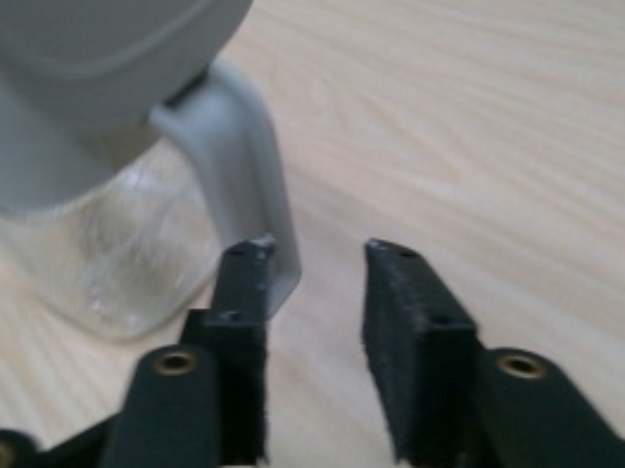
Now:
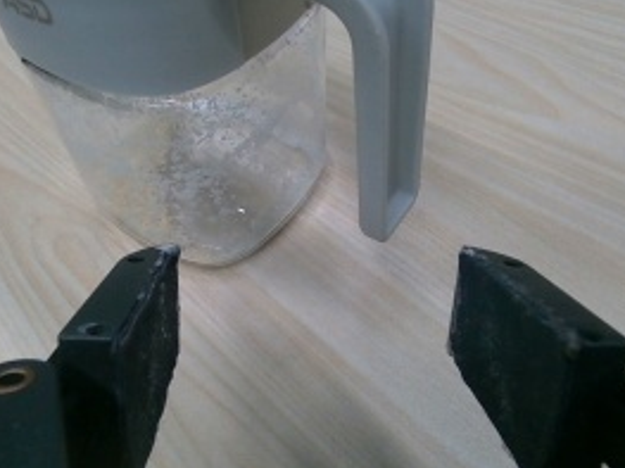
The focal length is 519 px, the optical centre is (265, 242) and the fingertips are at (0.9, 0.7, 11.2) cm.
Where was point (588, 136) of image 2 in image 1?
[483, 201]
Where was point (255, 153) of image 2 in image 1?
[165, 230]
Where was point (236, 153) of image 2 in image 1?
[145, 232]
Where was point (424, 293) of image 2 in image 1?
[319, 361]
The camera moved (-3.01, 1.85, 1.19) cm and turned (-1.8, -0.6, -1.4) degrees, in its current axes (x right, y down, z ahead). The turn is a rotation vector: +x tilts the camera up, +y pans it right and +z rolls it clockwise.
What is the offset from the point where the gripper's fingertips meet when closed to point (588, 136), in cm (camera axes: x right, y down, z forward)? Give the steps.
Match in image 1: (483, 201)
Lens distortion: small
With the camera's turn undone = (483, 201) rotated by (1.8, 0.6, 1.4) degrees = (491, 190)
Parallax in x = 491 - 588 = -97 px
Pixels from centre = 491 - 265 = 226 px
Depth = (focal length * move right - pixels from centre * move ahead) / parallax = (519 * (-3.01) - 226 * 1.19) / (-97) = (-1562.19 - 268.94) / (-97) = -1831.13 / (-97) = 18.9 cm
Right of the camera = (x - centre x) * depth / focal length = (588 - 265) * 18.9 / 519 = 11.8 cm
Down from the camera = (y - centre y) * depth / focal length = (136 - 242) * 18.9 / 519 = -3.9 cm
Offset = (right, down, depth) - fingertips = (11.8, -3.9, 18.9) - (0.9, 0.7, 11.2) = (10.9, -4.6, 7.7) cm
Between the fingers? no
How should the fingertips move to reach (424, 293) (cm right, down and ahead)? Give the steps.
Match in image 1: (319, 361)
Lens distortion: small
With the camera's turn undone = (319, 361) rotated by (1.8, 0.6, 1.4) degrees = (321, 345)
Parallax in x = 321 - 424 = -103 px
Pixels from centre = 321 - 265 = 56 px
Depth = (focal length * move right - pixels from centre * move ahead) / parallax = (519 * (-3.01) - 56 * 1.19) / (-103) = (-1562.19 - 66.64) / (-103) = -1628.83 / (-103) = 15.8 cm
Right of the camera = (x - centre x) * depth / focal length = (424 - 265) * 15.8 / 519 = 4.8 cm
Down from the camera = (y - centre y) * depth / focal length = (293 - 242) * 15.8 / 519 = 1.6 cm
Offset = (right, down, depth) - fingertips = (4.8, 1.6, 15.8) - (0.9, 0.7, 11.2) = (3.9, 0.9, 4.6) cm
Between the fingers? no
